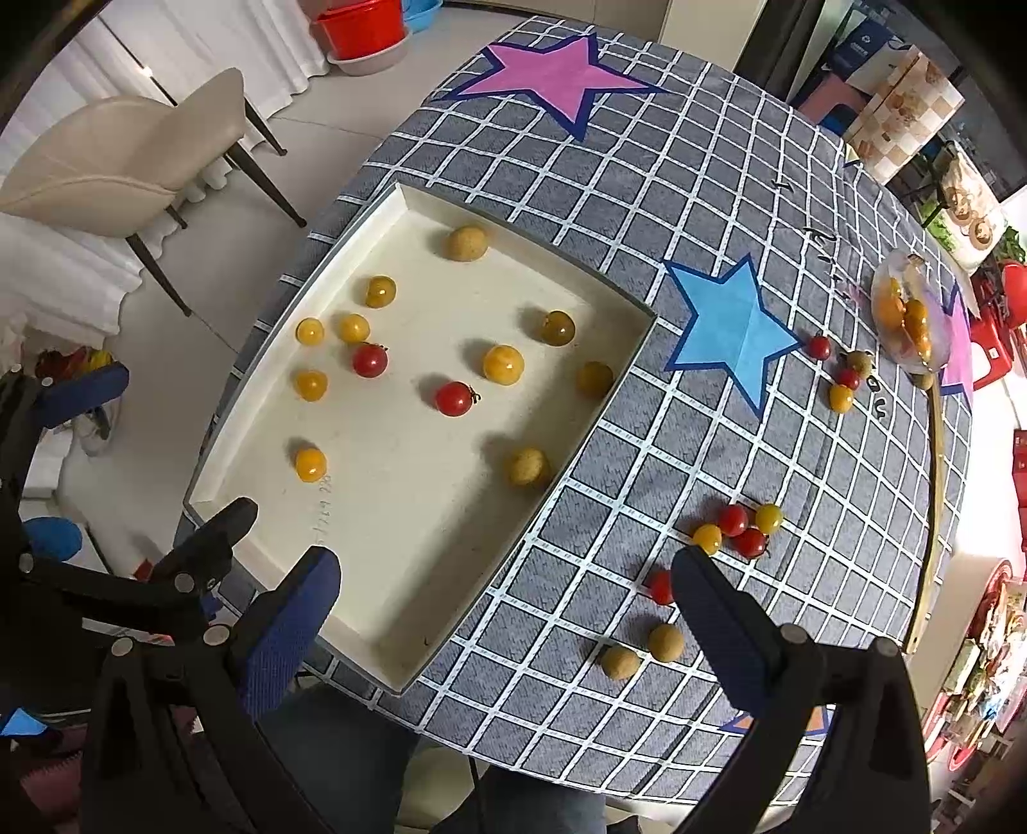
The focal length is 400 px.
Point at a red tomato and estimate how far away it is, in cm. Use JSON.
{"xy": [454, 398], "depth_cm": 23.2}
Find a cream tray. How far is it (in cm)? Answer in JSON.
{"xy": [617, 379], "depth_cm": 22.6}
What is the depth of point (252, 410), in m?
0.249
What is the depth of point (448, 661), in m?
0.238
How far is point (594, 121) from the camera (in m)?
0.274
